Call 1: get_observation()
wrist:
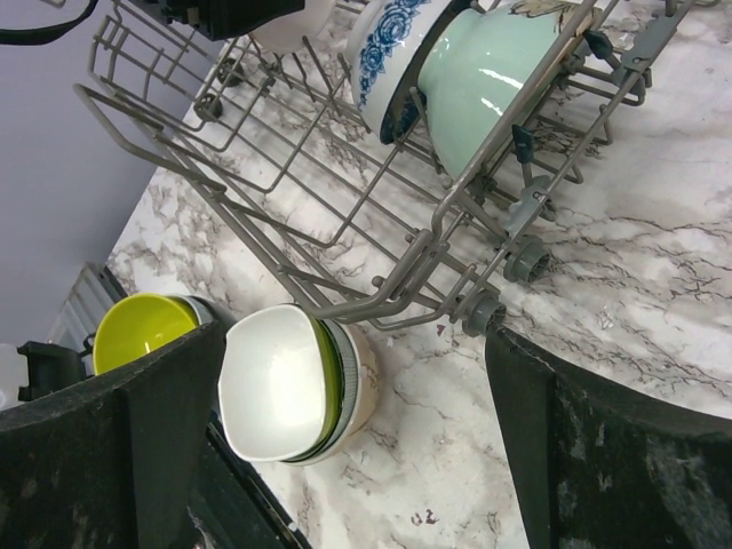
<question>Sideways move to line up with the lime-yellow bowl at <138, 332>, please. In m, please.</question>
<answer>That's 0.212 m left.</answer>
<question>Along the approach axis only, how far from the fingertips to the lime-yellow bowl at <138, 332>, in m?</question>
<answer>About 0.153 m.</answer>
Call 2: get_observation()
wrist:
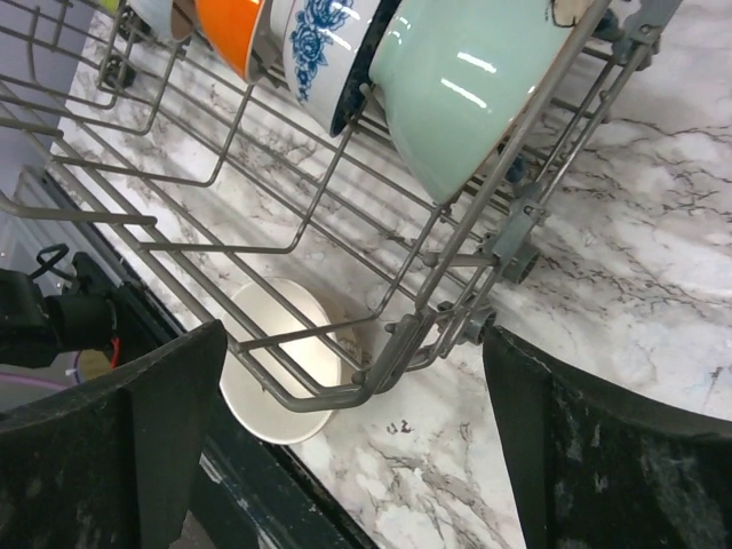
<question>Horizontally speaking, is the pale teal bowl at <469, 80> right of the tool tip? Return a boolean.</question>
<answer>True</answer>
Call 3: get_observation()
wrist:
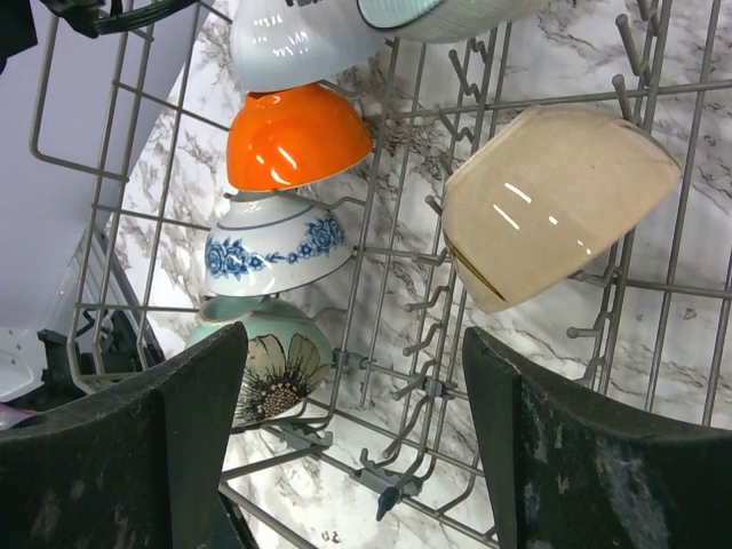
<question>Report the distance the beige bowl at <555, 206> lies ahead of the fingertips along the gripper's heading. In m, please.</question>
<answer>0.057 m more.</answer>
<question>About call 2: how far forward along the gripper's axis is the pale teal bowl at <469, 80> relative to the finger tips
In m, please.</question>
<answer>0.090 m along the approach axis.</answer>
